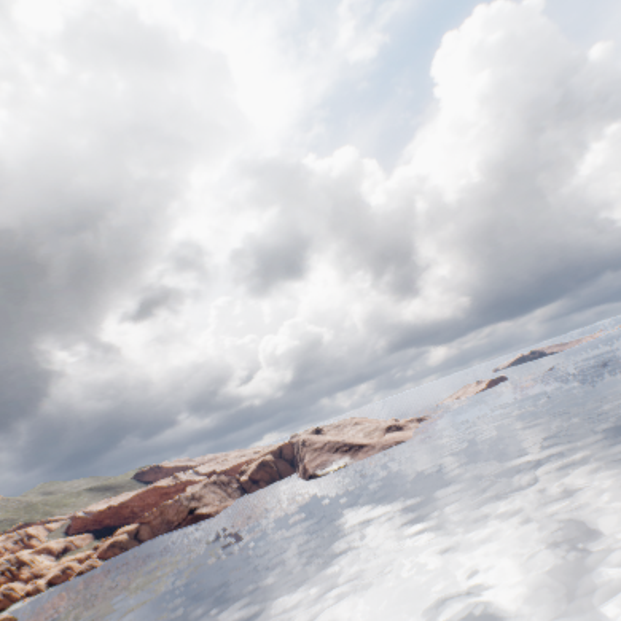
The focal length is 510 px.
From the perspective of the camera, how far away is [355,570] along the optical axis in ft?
162

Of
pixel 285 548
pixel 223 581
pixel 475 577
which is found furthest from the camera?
pixel 285 548

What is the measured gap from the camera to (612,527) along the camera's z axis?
37958 millimetres

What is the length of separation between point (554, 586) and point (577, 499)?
16.7m

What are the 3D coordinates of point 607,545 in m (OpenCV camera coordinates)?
(21.55, 17.27, 35.34)

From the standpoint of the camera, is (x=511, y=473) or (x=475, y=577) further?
(x=511, y=473)

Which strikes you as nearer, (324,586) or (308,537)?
(324,586)

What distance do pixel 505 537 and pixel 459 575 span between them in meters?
7.02

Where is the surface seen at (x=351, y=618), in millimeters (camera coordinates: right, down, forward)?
(3269, 24923, 38800)

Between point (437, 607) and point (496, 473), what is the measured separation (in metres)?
34.7

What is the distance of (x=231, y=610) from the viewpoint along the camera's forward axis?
50868mm

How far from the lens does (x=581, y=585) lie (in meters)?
31.4

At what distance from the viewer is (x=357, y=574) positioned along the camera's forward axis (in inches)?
1897

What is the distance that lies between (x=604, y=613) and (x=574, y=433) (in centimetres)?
4976

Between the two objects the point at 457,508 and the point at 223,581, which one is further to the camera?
the point at 223,581

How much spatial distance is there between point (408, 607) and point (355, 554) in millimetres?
17580

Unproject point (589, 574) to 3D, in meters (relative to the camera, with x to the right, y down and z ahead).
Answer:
(18.66, 17.80, 32.38)

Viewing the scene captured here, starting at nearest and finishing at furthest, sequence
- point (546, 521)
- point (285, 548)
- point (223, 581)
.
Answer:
point (546, 521) < point (223, 581) < point (285, 548)

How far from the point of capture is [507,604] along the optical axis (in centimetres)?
3241

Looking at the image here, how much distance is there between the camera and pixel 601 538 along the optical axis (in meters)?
36.7

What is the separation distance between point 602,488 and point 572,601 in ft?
67.9

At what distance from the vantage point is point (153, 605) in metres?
63.6

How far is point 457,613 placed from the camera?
33.5 metres
